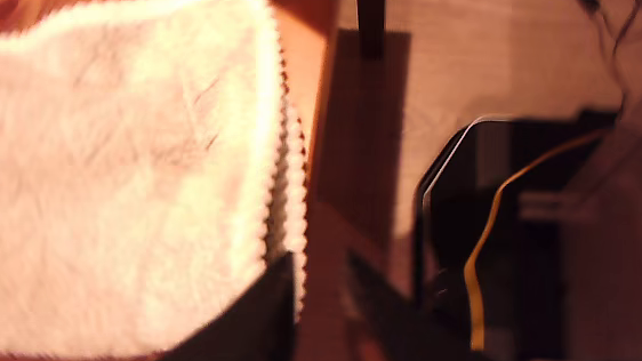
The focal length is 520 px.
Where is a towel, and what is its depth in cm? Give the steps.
Position in the image: (99, 183)
Edges: (106, 1), (106, 357)
Span in the image = 357 − 1 = 356 px
True span ≈ 14.5 cm
Distance from the camera = focal length × true span ÷ span in the image = 520 × 14.5 ÷ 356 = 21.2 cm
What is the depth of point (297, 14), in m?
0.213
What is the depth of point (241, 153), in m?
0.192
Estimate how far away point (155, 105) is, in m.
0.210
